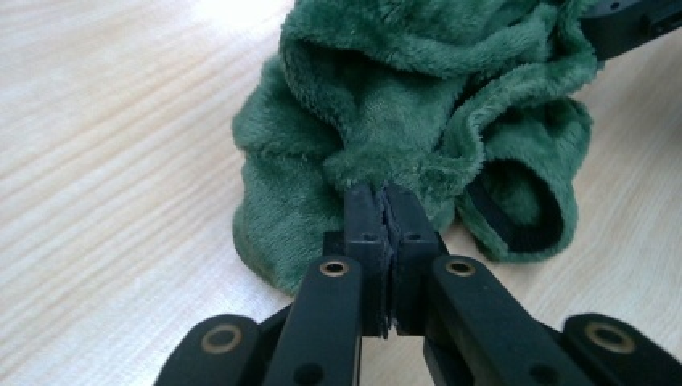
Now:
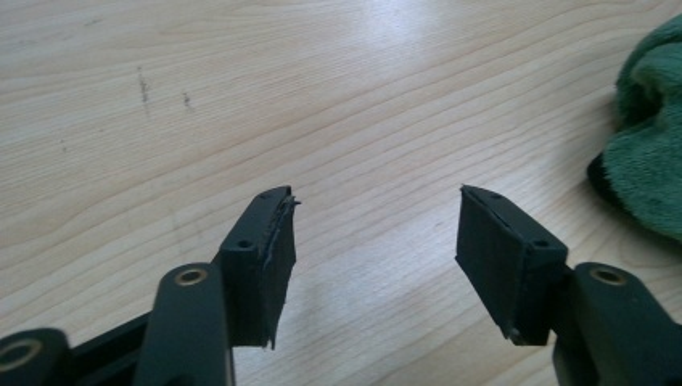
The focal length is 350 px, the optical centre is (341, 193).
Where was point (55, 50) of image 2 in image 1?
out of view
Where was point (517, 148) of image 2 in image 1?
[191, 211]
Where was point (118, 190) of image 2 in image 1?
out of view
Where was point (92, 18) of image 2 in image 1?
out of view
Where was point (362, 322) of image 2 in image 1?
out of view
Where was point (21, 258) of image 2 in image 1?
out of view
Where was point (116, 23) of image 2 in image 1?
out of view
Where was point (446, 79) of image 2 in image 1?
[115, 136]
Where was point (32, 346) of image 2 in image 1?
on the gripper
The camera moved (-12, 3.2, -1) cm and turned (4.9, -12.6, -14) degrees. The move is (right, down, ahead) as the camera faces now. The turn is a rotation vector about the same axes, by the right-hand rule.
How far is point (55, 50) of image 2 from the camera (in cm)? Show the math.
In image 1: out of view, so can't triangulate
Depth by eye ~ 20.9 cm
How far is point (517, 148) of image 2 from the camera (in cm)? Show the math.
In image 1: (191, 211)
Lens distortion: small
Without the rotation = (191, 211) rotated by (-4.9, 12.6, 14) degrees = (271, 213)
Shift in x = 271 - 517 = -246 px
Pixels from centre = 271 - 341 = -70 px
Depth = (focal length * move right - pixels from centre * move ahead) / shift = (350 * (-12) - (-70) * (-1)) / (-246) = (-4200 - 70) / (-246) = -4270 / (-246) = 17.4 cm
